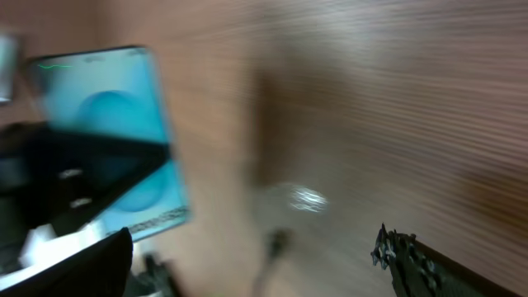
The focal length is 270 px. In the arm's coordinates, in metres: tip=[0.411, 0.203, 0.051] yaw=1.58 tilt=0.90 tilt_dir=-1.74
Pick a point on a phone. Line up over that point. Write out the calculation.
Phone: pixel (104, 107)
Where the gripper would land: (358, 196)
Gap right in the image ~ -0.139 m
Gap up in the image ~ 0.035 m
Image right, in the arm's axes = (cos(yaw), sin(yaw)) = (cos(1.58), sin(1.58)) = (-0.009, 1.000)
Image up, in the arm's axes = (-sin(yaw), cos(yaw)) = (-1.000, -0.009)
Move = gap right * image right + gap up * image up = -0.139 * (-0.009, 1.000) + 0.035 * (-1.000, -0.009) = (-0.034, -0.139) m
Target = tip + move = (0.411, 0.203) + (-0.034, -0.139) = (0.377, 0.064) m
Distance to move = sqrt((-0.034)**2 + (-0.139)**2) = 0.143 m
Lined up before the move (within 0.02 m)? 0.143 >= 0.02, so no
